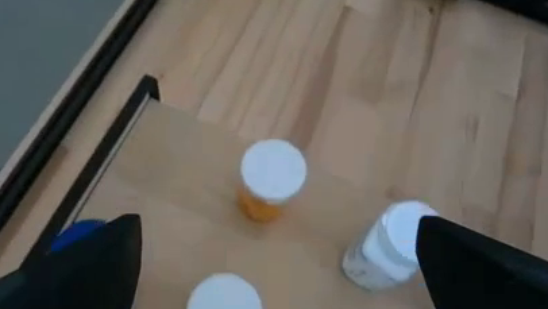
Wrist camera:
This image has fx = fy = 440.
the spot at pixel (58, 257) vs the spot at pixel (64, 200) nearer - the spot at pixel (58, 257)
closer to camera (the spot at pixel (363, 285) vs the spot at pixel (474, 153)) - the spot at pixel (363, 285)
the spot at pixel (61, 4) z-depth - 64.5 in
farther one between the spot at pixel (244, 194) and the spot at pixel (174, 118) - the spot at pixel (174, 118)
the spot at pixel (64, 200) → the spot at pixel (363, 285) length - 9.3 in
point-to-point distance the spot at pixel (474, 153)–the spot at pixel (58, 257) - 23.7 in
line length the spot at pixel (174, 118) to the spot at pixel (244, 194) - 4.1 in
